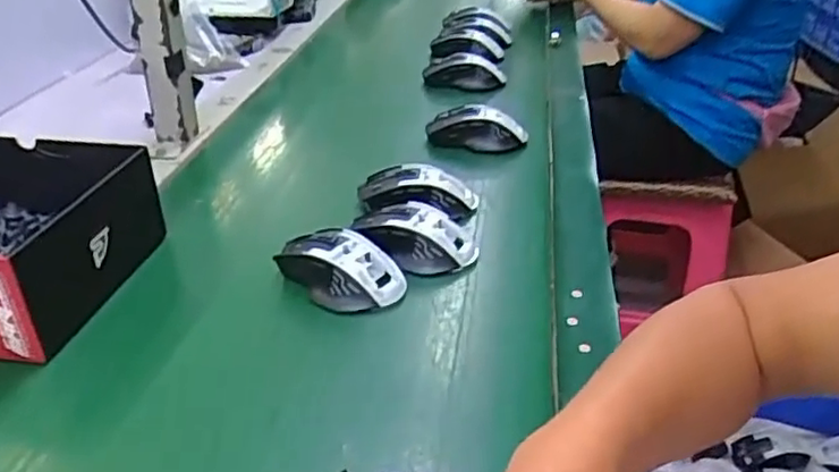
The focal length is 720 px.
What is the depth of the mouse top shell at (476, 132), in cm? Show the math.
Endpoints: (426, 124), (528, 140)
True span ≈ 12.0 cm
Apparent span = √((528 - 426)² + (140 - 124)²) = 103 px
Depth = focal length × true span / apparent span = 720 × 12.0 / 103 = 83.9 cm
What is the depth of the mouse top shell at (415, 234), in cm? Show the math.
Endpoints: (350, 227), (478, 256)
True span ≈ 11.4 cm
Apparent span = √((478 - 350)² + (256 - 227)²) = 131 px
Depth = focal length × true span / apparent span = 720 × 11.4 / 131 = 62.7 cm
